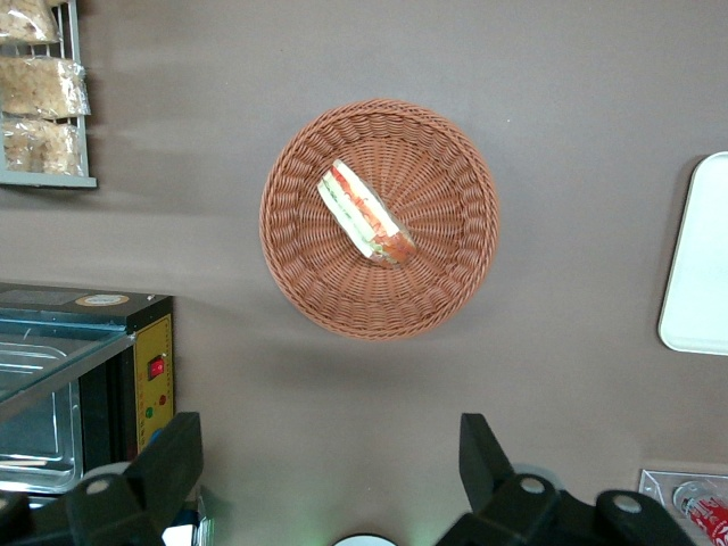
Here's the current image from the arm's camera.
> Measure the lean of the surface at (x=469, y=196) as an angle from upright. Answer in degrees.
28°
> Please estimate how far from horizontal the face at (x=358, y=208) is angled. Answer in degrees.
43°
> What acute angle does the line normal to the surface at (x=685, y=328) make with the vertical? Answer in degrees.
0°
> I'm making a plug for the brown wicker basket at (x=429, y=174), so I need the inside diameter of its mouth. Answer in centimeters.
28 cm
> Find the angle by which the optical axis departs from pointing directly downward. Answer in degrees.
10°
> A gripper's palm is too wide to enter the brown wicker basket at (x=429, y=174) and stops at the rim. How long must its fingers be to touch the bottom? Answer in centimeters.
4 cm
